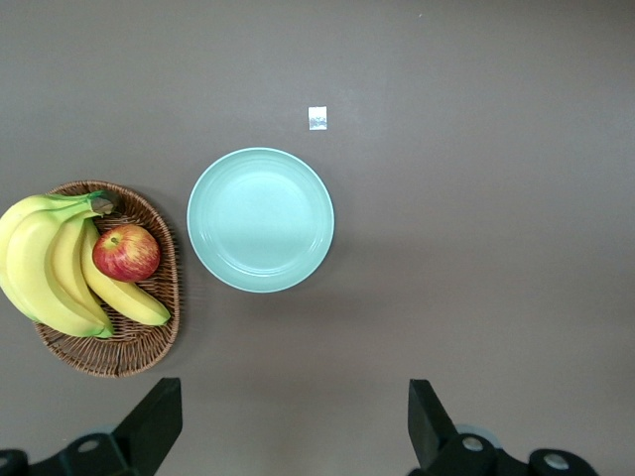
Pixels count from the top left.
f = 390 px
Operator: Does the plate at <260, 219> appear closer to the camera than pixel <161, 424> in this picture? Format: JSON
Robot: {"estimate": false}
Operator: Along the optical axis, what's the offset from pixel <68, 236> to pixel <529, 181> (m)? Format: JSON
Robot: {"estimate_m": 0.083}
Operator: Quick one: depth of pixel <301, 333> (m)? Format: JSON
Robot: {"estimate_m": 0.577}
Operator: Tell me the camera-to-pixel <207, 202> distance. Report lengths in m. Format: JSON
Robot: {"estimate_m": 0.525}
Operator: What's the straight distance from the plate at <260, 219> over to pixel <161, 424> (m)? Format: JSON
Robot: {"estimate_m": 0.417}
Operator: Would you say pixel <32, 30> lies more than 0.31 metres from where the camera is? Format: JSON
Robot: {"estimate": true}
